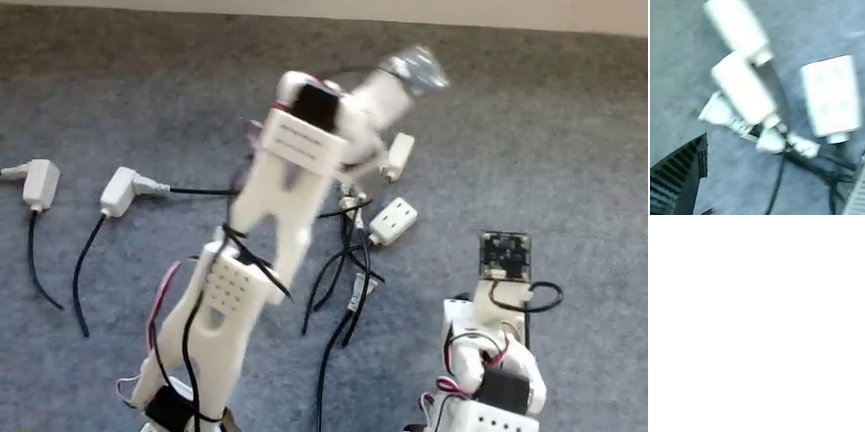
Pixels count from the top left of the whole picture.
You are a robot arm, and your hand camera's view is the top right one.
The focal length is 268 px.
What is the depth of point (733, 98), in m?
0.183
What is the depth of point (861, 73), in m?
0.187
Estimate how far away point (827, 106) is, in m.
0.176
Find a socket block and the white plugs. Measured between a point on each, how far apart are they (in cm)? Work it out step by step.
Socket block: at (831, 97), depth ≈ 17.5 cm
White plugs: at (742, 88), depth ≈ 17.9 cm
Offset in the image plane ≈ 5.8 cm
Depth offset = 17.9 - 17.5 = 0.4 cm
Straight-line distance = sqrt(offset in the image plane^2 + depth offset^2) = sqrt(5.8^2 + 0.4^2) = 5.8 cm
